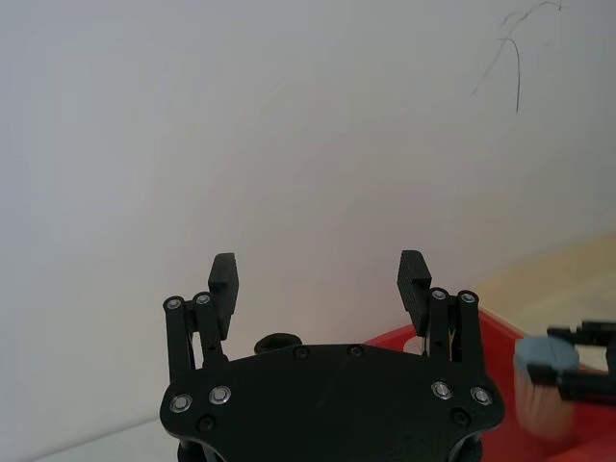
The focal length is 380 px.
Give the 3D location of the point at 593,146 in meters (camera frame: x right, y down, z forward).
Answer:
(0.453, -0.136, 0.592)

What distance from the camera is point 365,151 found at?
1.616ft

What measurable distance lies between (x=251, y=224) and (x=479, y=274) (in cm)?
39.9

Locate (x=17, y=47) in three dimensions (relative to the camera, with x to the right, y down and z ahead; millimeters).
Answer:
(-272, -174, 353)

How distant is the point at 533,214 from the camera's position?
611 mm

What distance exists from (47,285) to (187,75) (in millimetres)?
284

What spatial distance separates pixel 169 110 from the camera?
1.337 feet

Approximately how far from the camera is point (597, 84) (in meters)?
0.56

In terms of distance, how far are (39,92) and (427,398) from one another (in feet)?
1.44

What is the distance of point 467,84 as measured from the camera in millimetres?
505

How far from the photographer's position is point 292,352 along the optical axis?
0.12 meters

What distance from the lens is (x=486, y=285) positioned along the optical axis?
603 mm

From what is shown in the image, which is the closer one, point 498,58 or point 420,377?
point 420,377

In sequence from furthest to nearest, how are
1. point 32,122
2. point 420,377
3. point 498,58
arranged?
1. point 498,58
2. point 32,122
3. point 420,377

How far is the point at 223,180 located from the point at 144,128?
0.10m

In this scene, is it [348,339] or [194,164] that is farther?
[348,339]

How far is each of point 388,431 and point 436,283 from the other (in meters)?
0.55

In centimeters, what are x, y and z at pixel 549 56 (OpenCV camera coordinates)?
(34.1, -24.8, 52.7)

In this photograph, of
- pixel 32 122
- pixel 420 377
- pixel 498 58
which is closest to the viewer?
pixel 420 377

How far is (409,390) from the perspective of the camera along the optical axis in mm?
106

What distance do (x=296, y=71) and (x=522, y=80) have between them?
0.33 metres

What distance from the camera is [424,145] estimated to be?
51.7 centimetres

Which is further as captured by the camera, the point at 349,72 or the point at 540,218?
the point at 540,218
